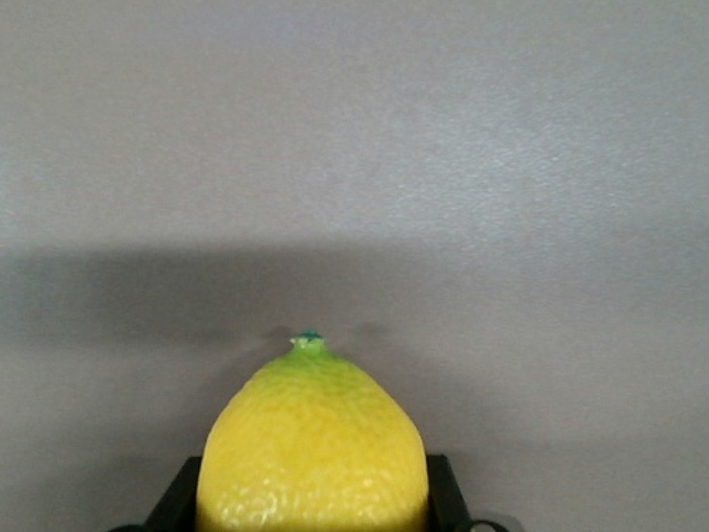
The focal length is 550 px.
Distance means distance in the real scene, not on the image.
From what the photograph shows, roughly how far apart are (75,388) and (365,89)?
0.405 ft

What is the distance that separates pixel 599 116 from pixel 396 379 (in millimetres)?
97

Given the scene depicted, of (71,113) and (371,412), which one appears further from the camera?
(71,113)

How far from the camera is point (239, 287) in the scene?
0.530 feet

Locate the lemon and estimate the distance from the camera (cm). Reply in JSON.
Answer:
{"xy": [309, 474], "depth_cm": 11.5}

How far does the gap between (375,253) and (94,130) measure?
89mm

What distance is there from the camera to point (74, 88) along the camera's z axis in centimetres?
15.7

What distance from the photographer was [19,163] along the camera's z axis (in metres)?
0.159

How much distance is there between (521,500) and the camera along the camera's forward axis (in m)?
0.166

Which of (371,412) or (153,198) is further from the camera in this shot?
(153,198)

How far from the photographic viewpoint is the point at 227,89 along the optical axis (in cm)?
15.8

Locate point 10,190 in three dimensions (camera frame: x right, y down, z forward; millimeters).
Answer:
(-100, -22, 159)

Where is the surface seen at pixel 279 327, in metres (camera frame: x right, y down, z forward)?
(-0.022, 0.018, 0.162)

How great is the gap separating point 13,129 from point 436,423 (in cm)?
15.1

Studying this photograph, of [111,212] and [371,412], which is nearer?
[371,412]

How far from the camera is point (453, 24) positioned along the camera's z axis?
15.7cm

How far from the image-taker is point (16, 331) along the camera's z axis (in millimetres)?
162

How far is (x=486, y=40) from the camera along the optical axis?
0.157 metres
